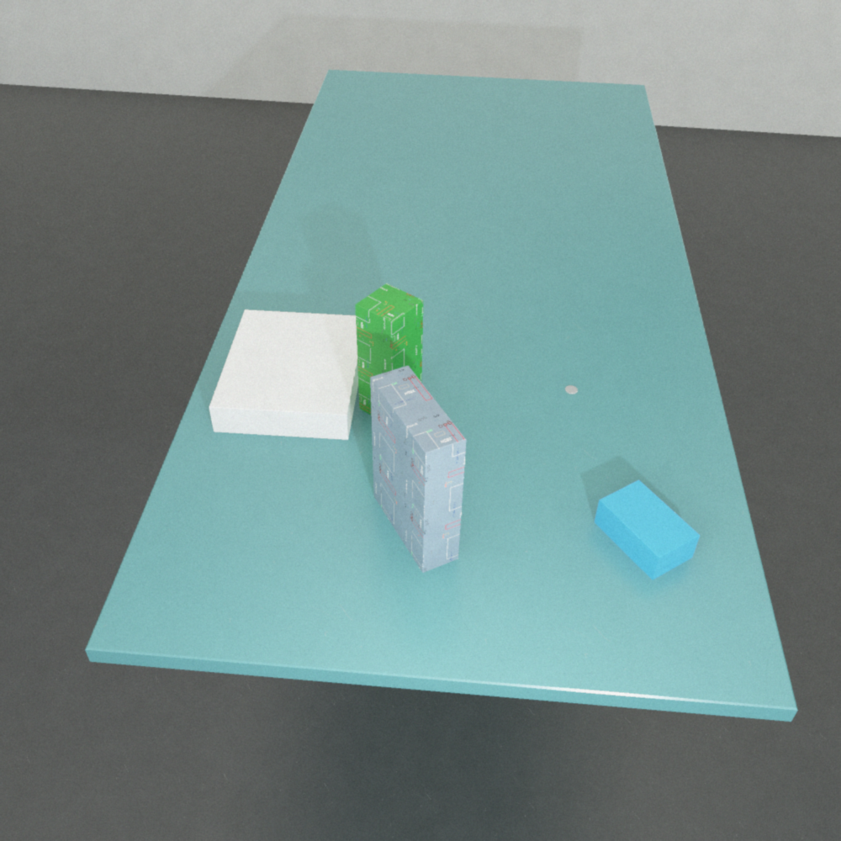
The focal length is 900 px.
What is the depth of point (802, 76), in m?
4.151
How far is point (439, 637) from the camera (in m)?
1.129
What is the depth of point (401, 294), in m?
1.323
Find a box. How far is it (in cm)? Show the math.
Location: (387, 336)
Opposite edges: (357, 350), (421, 347)
Apparent span = √((421 − 357)² + (350 − 347)²) = 64 px
Actual span ≈ 9.8 cm
Distance = focal length × actual span / apparent span = 900 × 9.8 / 64 = 137.8 cm
